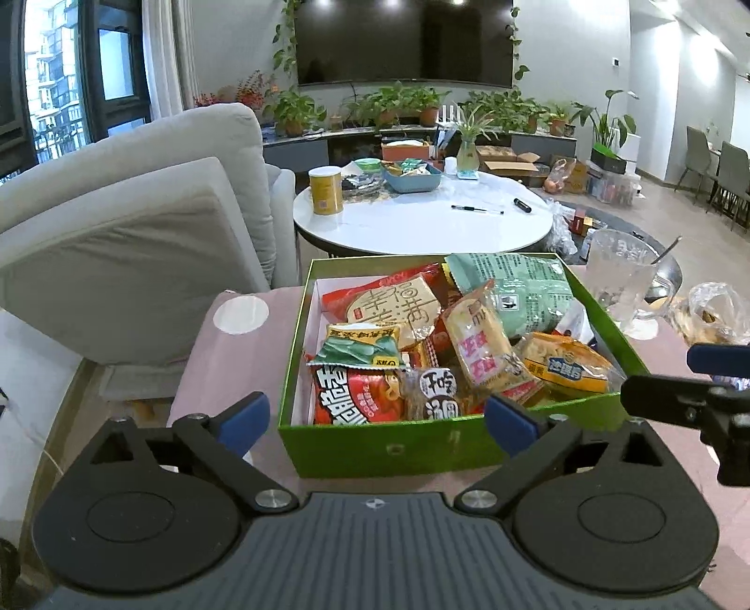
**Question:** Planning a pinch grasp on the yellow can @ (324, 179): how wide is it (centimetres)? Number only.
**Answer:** 7.9

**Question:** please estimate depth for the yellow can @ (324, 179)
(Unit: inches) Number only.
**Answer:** 33.6

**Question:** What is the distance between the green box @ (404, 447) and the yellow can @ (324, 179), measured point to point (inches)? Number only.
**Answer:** 30.9

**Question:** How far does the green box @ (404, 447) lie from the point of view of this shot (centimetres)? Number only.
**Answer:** 21.4

